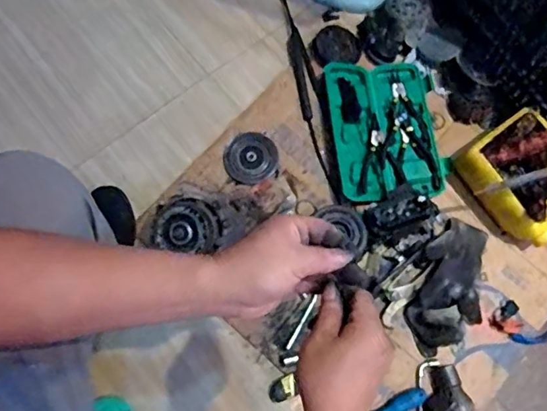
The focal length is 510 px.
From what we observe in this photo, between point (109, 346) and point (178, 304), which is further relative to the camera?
point (109, 346)

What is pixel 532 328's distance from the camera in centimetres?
92.9

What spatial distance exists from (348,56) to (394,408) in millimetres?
685

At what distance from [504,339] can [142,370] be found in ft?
2.149

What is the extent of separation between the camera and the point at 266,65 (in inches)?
41.04

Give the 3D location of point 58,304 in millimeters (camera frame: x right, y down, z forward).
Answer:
(-167, 77, 398)

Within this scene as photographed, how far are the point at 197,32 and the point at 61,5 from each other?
288 mm

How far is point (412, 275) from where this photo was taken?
0.916 meters

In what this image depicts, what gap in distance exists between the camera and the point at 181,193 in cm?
81.4

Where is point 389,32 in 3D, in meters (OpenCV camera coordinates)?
(0.244, -0.363, 1.059)

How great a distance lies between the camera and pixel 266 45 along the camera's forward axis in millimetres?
1067

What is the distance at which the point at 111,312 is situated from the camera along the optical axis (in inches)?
16.04

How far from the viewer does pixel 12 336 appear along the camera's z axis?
396mm

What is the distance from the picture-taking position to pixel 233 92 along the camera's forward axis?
1030 mm

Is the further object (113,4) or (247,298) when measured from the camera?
(113,4)

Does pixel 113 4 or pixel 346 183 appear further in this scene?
pixel 113 4

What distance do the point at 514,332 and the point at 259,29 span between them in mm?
788

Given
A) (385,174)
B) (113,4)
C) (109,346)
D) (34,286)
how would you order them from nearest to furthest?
(34,286)
(109,346)
(385,174)
(113,4)

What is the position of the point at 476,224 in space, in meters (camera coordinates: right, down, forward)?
(0.392, 0.038, 0.972)

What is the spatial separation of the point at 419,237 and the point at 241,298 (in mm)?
632

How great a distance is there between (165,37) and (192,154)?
28.0 cm

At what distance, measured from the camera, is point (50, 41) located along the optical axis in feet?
3.564

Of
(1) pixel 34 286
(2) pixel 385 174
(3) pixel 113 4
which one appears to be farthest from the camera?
(3) pixel 113 4
